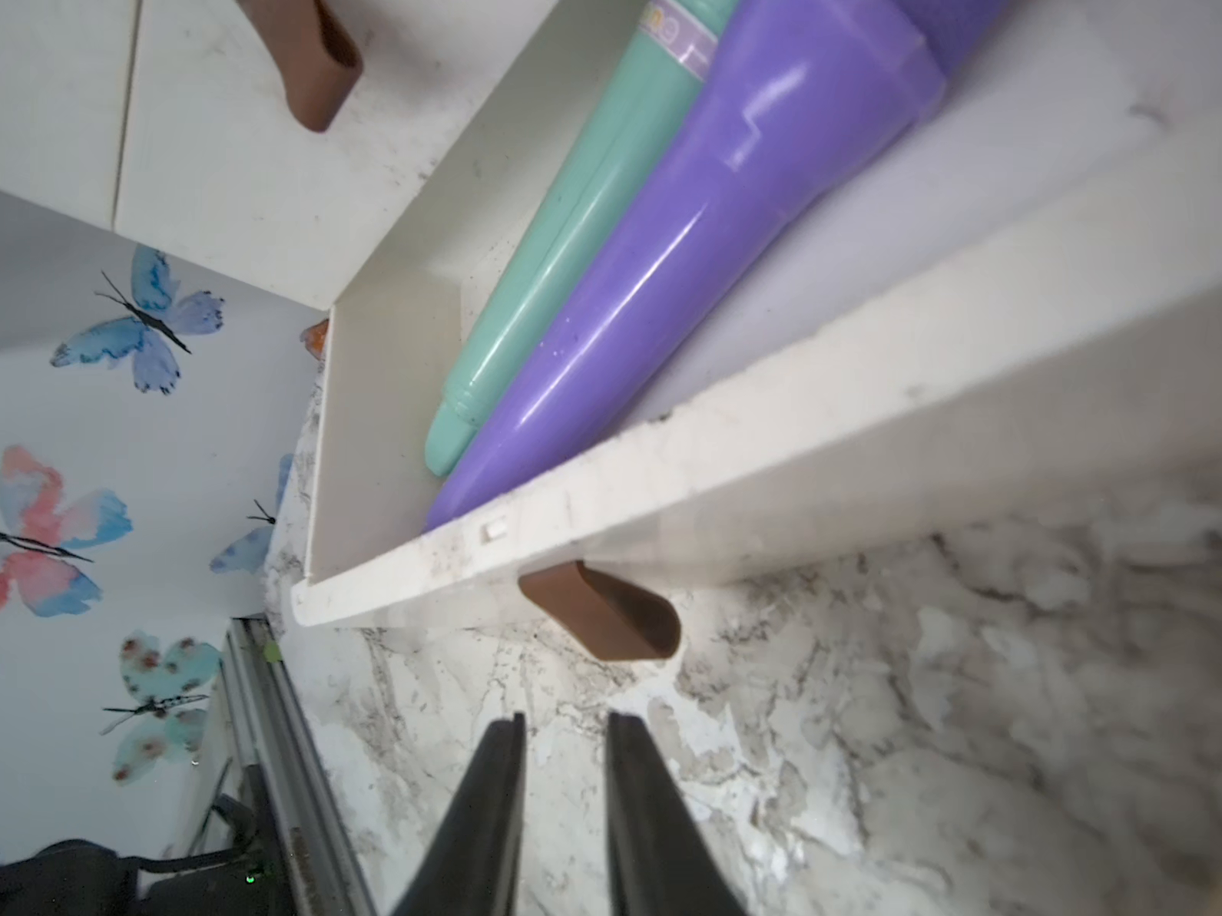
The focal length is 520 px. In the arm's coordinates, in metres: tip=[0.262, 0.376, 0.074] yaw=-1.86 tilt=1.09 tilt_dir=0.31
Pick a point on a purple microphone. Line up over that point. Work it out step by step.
Purple microphone: pixel (686, 279)
Spot straight below the gripper: (741, 725)
Offset right in the image ≈ 0.021 m, after correcting for the viewing angle (in raw pixels, the point is left of the landing spot)
Offset up in the image ≈ 0.100 m
Image right, in the arm's axes = (cos(yaw), sin(yaw)) = (cos(-1.86), sin(-1.86)) = (-0.285, -0.958)
Image up, in the arm's axes = (-sin(yaw), cos(yaw)) = (0.958, -0.285)
Move = offset right × image right + offset up × image up = 0.021 × (-0.285, -0.958) + 0.100 × (0.958, -0.285) = (0.090, -0.049) m
Goal = tip + move = (0.262, 0.376) + (0.090, -0.049) = (0.352, 0.327) m
Distance to move = √(0.090² + (-0.049)²) = 0.102 m
Already lined up (within 0.02 m)? 0.102 ≥ 0.02, so no
